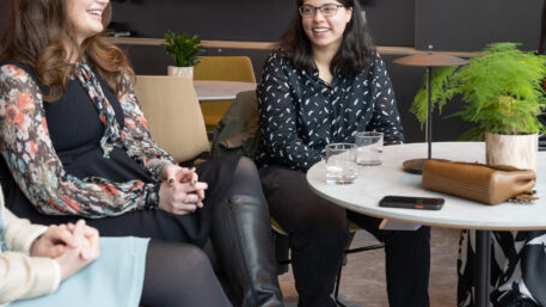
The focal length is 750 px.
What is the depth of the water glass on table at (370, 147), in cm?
221.1
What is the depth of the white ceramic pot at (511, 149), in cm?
197.6
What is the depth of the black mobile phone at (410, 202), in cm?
181.3
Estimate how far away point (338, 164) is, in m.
2.041
